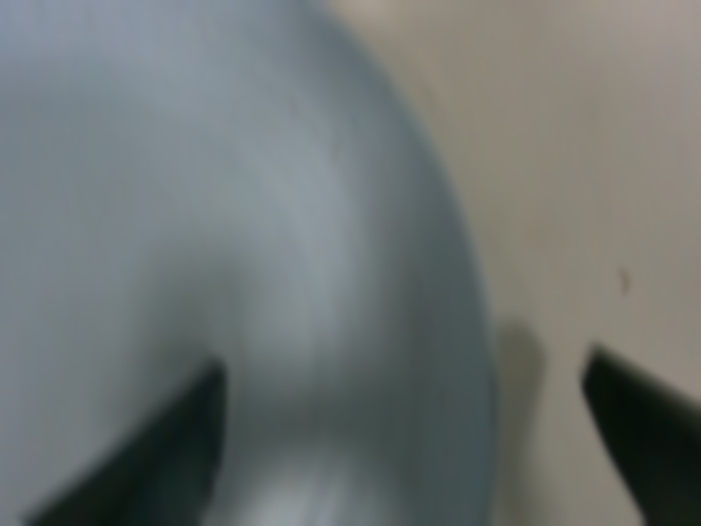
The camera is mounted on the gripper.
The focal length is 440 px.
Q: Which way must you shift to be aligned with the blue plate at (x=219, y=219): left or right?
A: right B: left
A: B: left
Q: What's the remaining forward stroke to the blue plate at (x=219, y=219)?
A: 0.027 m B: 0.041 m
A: A: 0.027 m
